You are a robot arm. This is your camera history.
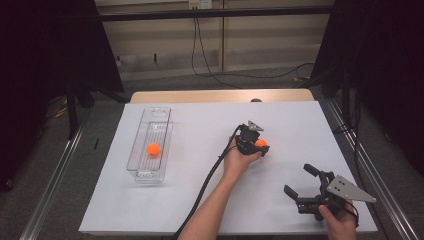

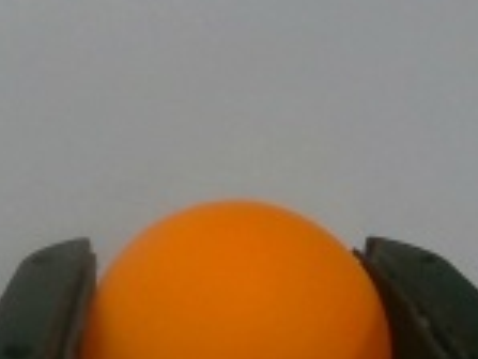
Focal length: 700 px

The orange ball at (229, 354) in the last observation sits 74 millimeters from the camera.
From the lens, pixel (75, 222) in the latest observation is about 144 millimeters away.
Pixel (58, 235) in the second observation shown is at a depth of 141 millimeters.
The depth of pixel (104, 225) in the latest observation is 145 millimeters.
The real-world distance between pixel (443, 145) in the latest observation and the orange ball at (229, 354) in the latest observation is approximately 123 millimeters.
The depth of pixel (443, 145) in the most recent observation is 183 millimeters.
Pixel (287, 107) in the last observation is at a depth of 180 millimeters.
